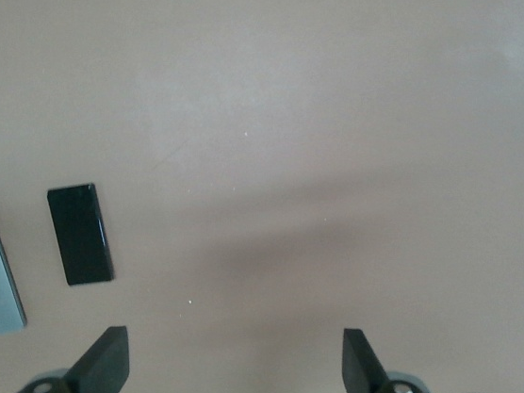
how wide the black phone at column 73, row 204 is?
3.0 in
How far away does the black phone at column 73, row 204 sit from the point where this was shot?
21.9 in
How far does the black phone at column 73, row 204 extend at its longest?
6.0 in
